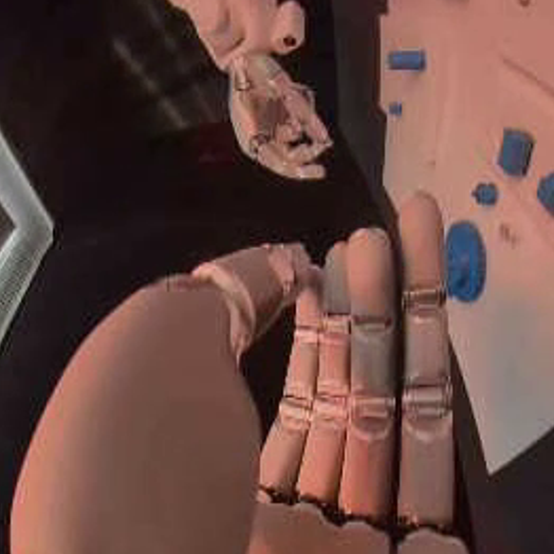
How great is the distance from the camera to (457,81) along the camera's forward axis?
0.215 meters

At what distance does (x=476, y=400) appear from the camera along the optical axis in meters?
0.241

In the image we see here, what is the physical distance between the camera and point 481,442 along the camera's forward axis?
228mm

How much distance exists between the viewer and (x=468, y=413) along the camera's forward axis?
0.851 feet

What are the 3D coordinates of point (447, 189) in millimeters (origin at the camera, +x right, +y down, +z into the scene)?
(179, -78, 273)

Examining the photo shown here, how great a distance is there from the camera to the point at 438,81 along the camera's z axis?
245 millimetres

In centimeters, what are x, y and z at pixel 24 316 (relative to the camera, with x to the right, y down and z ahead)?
(-128.8, 11.3, 109.1)

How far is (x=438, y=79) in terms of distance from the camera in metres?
0.244

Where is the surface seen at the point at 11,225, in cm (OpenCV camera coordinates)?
(-152.9, -31.7, 121.6)

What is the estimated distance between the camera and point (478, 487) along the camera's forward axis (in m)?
0.225

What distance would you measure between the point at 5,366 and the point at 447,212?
1617mm

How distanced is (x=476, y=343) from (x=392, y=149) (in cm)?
25.8

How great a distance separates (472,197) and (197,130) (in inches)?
48.88

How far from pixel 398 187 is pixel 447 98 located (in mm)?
173

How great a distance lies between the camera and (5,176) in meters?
1.197

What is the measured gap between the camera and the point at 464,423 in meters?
0.268

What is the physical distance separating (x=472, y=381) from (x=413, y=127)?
0.240m
